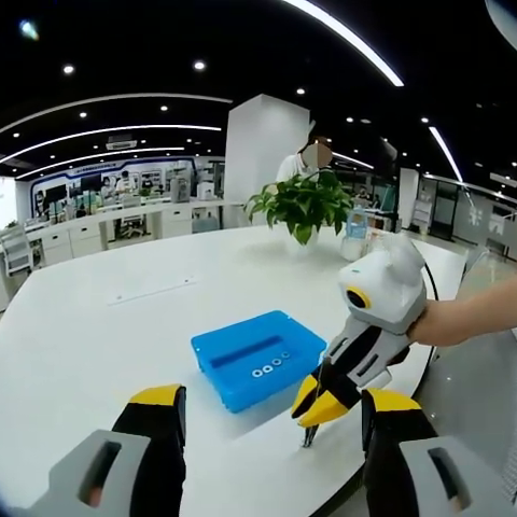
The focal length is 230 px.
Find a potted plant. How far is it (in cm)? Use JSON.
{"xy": [305, 204], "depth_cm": 70.6}
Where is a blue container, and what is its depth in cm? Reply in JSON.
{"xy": [253, 358], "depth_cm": 35.3}
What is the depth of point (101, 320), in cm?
39.3
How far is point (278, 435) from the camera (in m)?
0.228
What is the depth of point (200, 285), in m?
0.591
